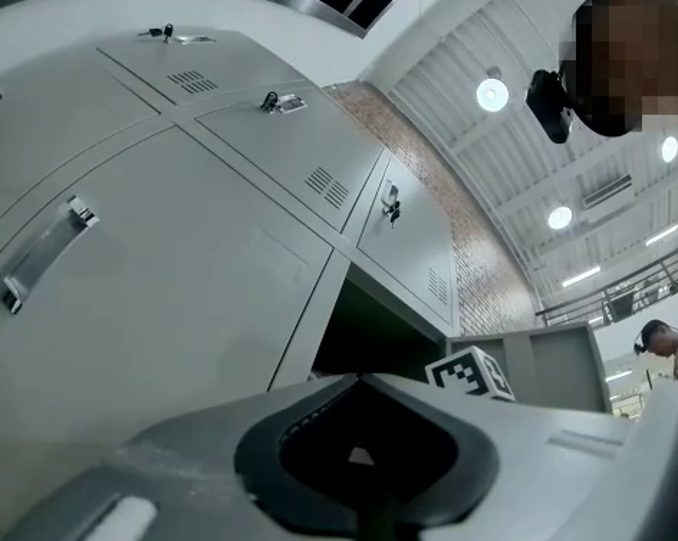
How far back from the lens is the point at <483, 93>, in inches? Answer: 86.5 in.
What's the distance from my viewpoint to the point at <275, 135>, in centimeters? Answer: 29.6 cm.
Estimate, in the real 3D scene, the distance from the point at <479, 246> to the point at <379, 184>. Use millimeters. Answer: 2366 mm.
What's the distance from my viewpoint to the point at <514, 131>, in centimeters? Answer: 271.0 cm.
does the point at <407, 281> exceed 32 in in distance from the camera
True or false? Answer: False.
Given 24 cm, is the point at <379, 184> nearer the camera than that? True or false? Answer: False.
